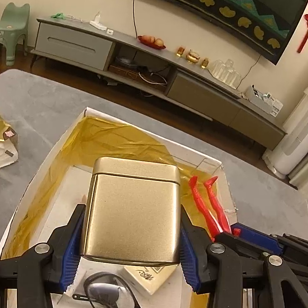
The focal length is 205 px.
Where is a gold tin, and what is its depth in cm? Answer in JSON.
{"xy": [132, 208], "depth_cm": 9.1}
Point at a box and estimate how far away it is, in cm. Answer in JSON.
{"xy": [36, 176], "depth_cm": 17.0}
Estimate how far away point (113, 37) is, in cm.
125.7
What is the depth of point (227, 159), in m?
0.564
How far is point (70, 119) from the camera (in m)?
0.437
